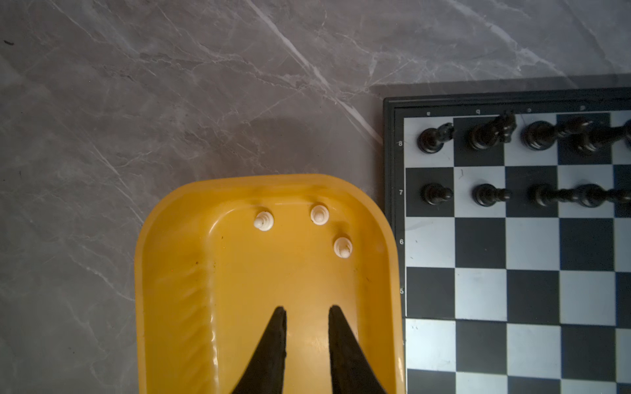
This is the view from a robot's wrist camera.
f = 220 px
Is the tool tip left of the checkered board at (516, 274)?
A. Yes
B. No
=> A
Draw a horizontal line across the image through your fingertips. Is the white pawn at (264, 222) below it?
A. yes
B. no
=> B
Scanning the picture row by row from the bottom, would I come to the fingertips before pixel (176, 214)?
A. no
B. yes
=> B
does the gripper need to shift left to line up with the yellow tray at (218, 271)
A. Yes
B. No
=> A
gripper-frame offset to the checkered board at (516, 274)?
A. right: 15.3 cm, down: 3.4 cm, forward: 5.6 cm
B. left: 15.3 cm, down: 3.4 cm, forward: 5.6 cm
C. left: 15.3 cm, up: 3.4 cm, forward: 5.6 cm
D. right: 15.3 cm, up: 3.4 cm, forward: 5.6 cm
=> A
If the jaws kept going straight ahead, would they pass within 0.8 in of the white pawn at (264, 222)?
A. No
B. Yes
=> A
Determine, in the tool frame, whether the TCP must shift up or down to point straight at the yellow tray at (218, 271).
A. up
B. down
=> B
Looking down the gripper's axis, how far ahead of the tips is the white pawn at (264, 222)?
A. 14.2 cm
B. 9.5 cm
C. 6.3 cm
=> B
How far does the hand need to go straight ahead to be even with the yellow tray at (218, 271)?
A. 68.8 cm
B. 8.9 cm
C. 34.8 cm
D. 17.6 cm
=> B
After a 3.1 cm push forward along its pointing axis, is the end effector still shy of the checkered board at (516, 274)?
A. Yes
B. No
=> A
